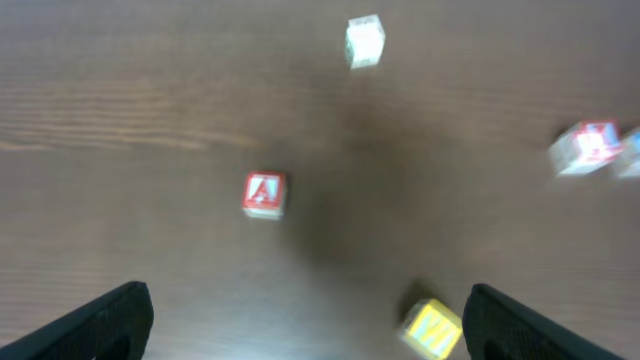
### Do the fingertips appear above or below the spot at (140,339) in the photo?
In the photo, the fingertips are above the spot at (140,339).

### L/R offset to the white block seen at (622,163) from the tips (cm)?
I'd say 28.8 cm to the right.

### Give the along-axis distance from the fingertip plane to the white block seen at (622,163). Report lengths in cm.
21.3 cm forward.

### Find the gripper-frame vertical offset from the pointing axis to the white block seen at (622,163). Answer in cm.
You'd move 4.9 cm down.

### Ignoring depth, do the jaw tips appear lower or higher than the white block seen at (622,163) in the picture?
The jaw tips are lower in the picture.

